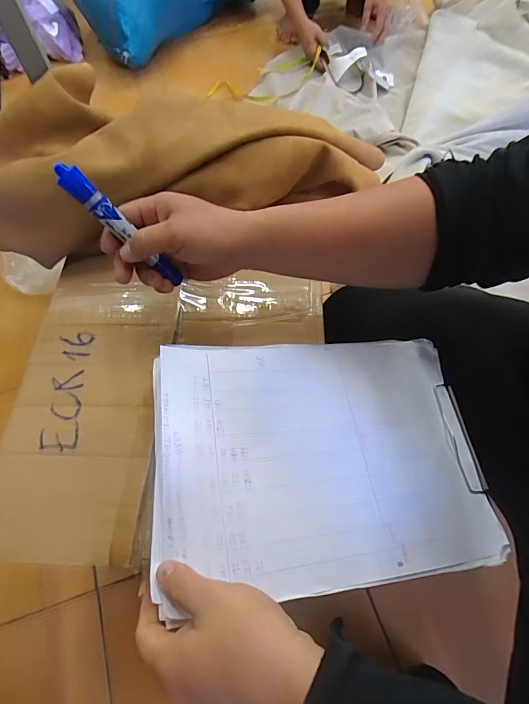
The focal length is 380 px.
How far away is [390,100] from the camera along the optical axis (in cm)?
113.5

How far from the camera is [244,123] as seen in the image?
1.479ft

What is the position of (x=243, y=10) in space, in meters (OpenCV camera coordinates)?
(-0.074, -1.174, 1.320)

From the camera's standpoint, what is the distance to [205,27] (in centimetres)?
125.8

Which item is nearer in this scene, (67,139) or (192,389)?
(192,389)

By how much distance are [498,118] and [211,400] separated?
1070mm

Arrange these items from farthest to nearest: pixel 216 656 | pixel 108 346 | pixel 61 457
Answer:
pixel 108 346, pixel 61 457, pixel 216 656

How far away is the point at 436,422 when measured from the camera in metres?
0.39

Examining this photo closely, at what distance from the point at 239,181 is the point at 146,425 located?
281 mm

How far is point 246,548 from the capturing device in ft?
0.98

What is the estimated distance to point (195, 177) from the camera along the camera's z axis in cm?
41.7

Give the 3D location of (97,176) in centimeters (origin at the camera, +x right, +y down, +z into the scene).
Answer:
(-17.7, -18.6, 40.7)

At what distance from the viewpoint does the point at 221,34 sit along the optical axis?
1.30 meters

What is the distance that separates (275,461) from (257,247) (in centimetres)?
18.9

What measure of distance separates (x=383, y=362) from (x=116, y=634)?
584mm

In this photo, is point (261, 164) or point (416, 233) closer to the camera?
point (416, 233)

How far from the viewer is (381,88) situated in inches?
44.81

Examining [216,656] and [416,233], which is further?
[416,233]

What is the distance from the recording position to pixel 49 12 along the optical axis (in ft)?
3.72

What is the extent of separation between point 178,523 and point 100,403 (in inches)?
6.16

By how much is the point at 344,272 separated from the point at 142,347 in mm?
224

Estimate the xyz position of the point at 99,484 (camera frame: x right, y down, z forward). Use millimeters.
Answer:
(-148, 119, 345)

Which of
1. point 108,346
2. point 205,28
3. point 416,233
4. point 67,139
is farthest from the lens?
point 205,28
